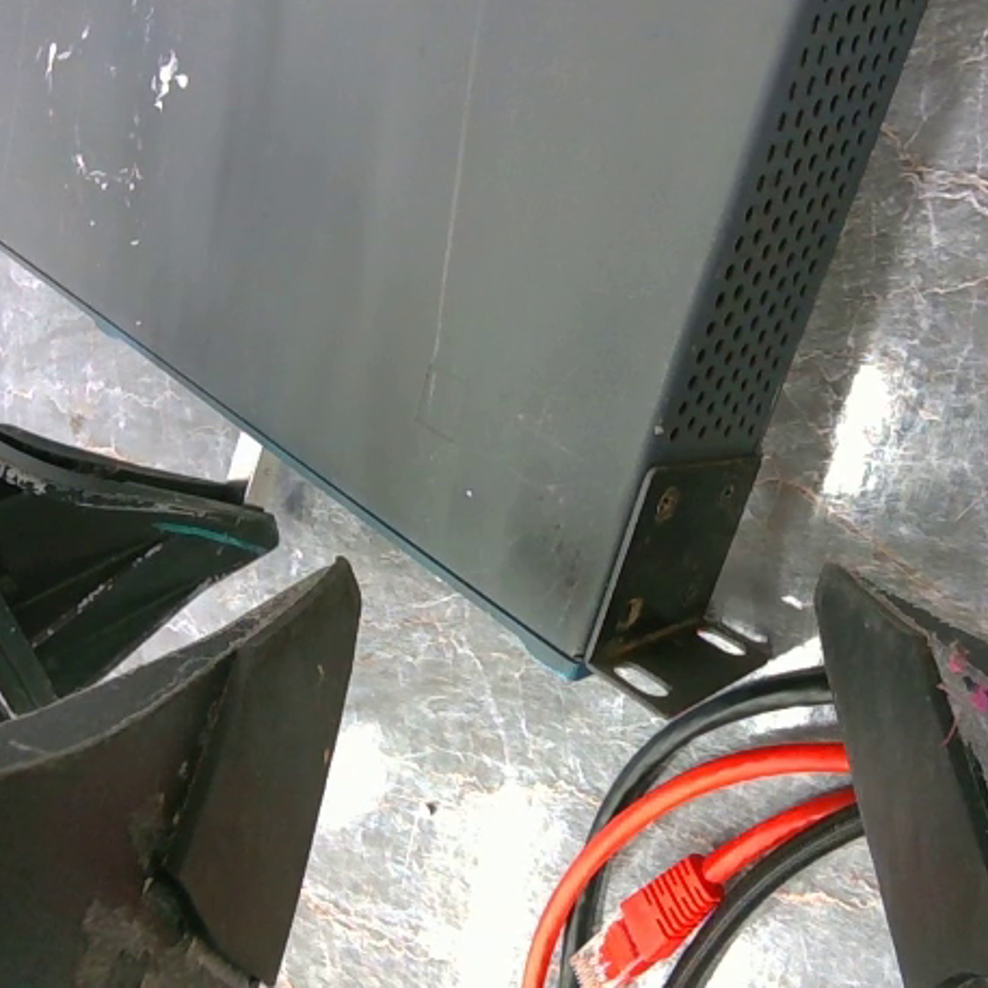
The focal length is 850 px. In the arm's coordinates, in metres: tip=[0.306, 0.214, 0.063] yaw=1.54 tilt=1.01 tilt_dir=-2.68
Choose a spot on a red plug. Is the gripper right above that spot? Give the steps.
Red plug: at (662, 913)
Going straight down, the gripper lands at: (625, 580)
Offset right in the image ≈ -0.009 m (as if seen from straight overhead; perspective puts the point's pixel right of the landing spot)
Offset up in the image ≈ -0.077 m
Image right, in the arm's axes = (cos(yaw), sin(yaw)) = (cos(1.54), sin(1.54)) = (0.031, 1.000)
Image up, in the arm's axes = (-sin(yaw), cos(yaw)) = (-1.000, 0.031)
Move = offset right · image right + offset up · image up = -0.009 · (0.031, 1.000) + (-0.077) · (-1.000, 0.031) = (0.077, -0.011) m
New position = tip + move = (0.306, 0.214) + (0.077, -0.011) = (0.383, 0.203) m
Length of the move = √(0.077² + (-0.011)²) = 0.078 m
Lined up (within 0.02 m)? 0.078 ≥ 0.02, so no
